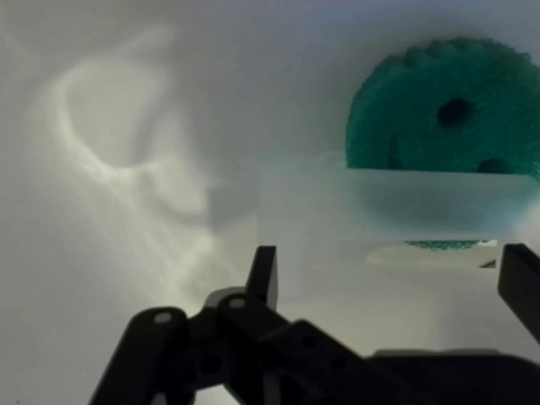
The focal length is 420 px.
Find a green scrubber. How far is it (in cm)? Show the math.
Pixel: (458, 111)
Edges: (453, 171), (466, 38)
Span in pixels = sqrt((466 - 453)**2 + (171 - 38)**2) = 134 px
Real span ~ 5.6 cm
Depth = focal length * real span / span in pixels = 420 * 5.6 / 134 = 17.6 cm
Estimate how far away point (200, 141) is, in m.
0.225
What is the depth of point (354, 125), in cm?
18.7
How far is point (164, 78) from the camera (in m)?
0.211
